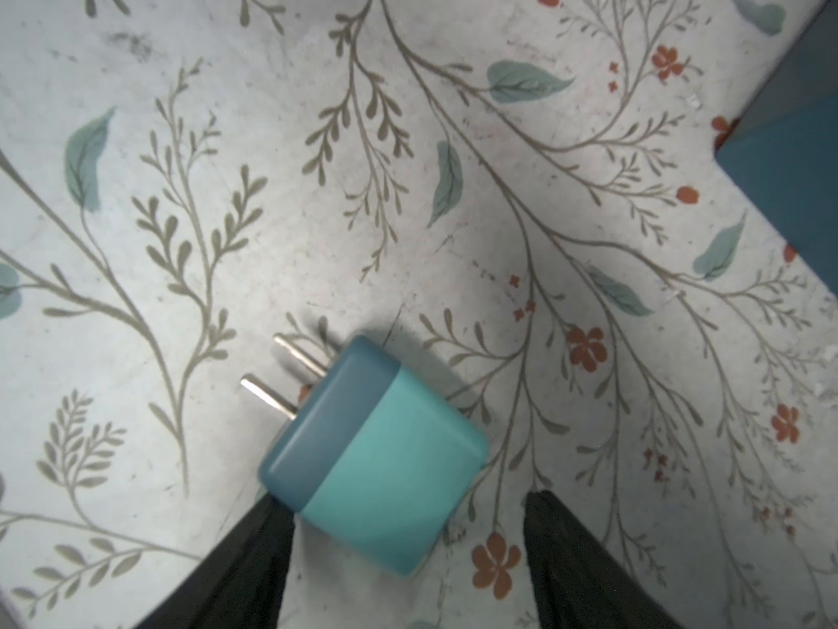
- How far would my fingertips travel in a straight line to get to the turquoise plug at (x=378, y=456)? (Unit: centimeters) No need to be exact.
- approximately 2 centimeters
